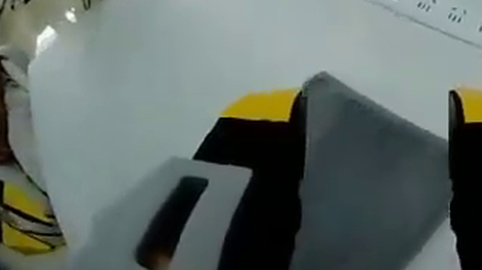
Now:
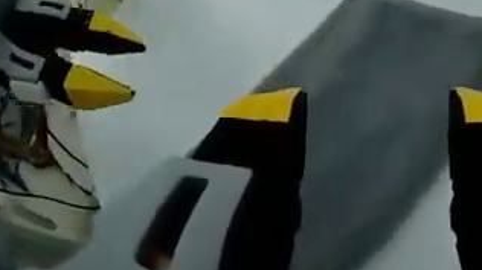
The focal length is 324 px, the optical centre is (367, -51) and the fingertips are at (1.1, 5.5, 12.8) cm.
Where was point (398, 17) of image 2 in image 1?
[365, 121]
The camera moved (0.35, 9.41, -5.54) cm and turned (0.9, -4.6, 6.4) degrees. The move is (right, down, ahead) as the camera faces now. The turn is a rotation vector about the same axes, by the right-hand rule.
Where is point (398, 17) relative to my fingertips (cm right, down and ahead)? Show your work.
Match in image 1: (365, 121)
Lens distortion: too large to triangulate
Depth ≈ 31.4 cm
Right of the camera = (x − centre x) × depth ÷ focal length = (398 − 367) × 31.4 ÷ 324 = 3.0 cm
Down from the camera = (y − centre y) × depth ÷ focal length = (17 − (-51)) × 31.4 ÷ 324 = 6.6 cm
From the fingertips = (right, down, depth) − fingertips = (3.0, 6.6, 31.4) − (1.1, 5.5, 12.8) = (1.9, 1.1, 18.6) cm
Would closing now pinch that exact spot? no
